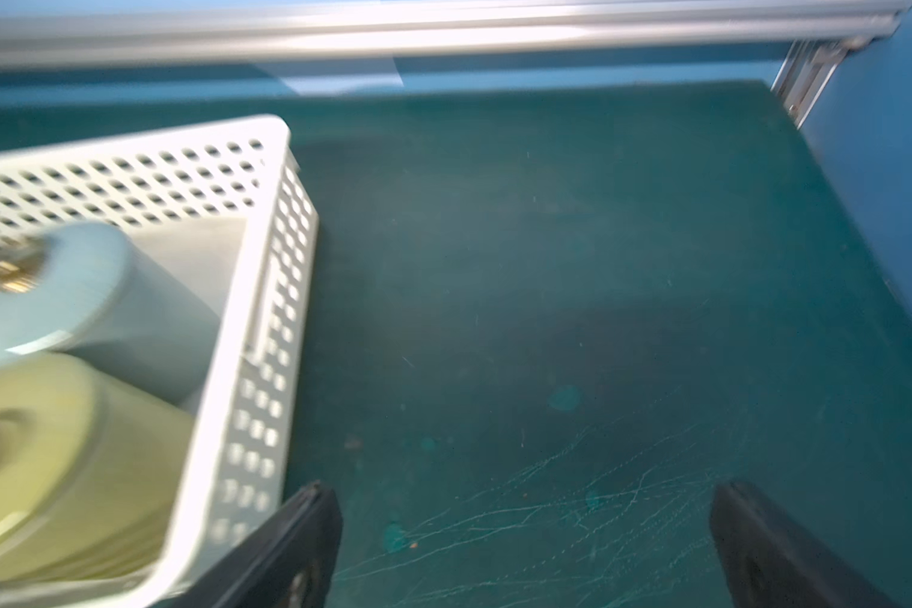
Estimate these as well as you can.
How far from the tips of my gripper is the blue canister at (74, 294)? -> ~249 mm
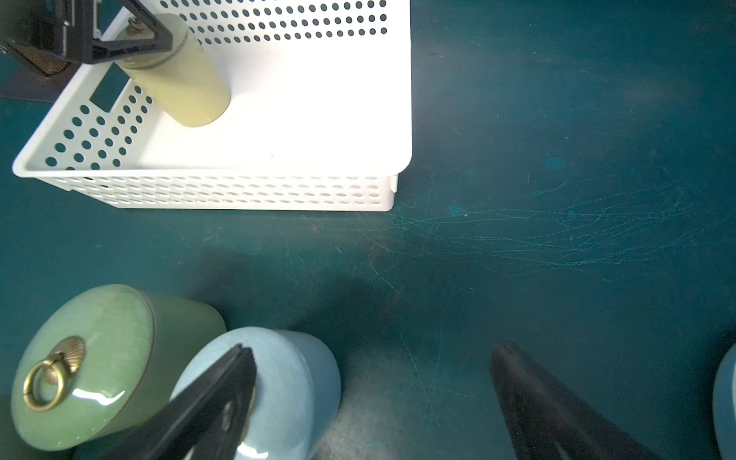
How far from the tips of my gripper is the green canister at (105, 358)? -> ~163 mm
